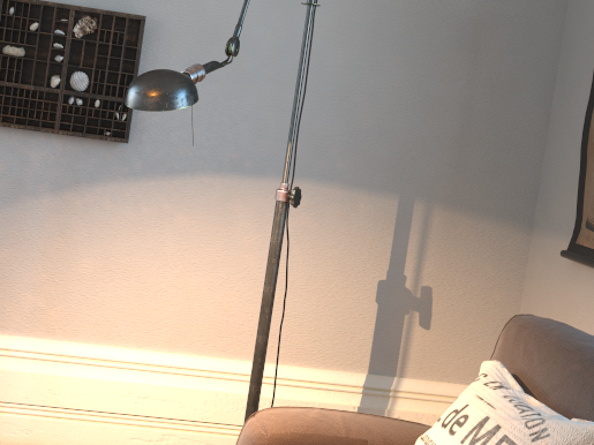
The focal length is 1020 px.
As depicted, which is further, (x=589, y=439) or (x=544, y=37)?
(x=544, y=37)

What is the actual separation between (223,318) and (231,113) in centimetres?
69

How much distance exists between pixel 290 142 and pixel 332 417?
0.71m

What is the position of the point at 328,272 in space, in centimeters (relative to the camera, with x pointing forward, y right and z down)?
(352, 10, 17)

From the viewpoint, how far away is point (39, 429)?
334 cm

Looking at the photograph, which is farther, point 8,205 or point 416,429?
point 8,205

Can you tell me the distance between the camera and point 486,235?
363 centimetres

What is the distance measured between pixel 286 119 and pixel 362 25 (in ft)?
1.33

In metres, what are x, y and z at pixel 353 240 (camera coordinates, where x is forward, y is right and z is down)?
(3.53, 0.19, 0.06)

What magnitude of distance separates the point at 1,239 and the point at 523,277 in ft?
5.88

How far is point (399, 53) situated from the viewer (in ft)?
11.4

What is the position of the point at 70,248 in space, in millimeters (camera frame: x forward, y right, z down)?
(3321, -741, 87)

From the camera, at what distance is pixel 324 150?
3461 millimetres

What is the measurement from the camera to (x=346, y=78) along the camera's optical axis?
136 inches

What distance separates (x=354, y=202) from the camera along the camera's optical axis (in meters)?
3.51

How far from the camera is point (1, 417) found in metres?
3.31

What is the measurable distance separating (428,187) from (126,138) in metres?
1.05

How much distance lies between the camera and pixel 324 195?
3484mm

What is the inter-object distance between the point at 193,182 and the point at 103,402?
782mm

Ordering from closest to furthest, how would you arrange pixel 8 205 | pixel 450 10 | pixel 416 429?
pixel 416 429, pixel 8 205, pixel 450 10

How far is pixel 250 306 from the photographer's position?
3.48m

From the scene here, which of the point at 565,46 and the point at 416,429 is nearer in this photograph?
the point at 416,429

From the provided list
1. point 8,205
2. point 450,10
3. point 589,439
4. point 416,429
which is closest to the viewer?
point 589,439
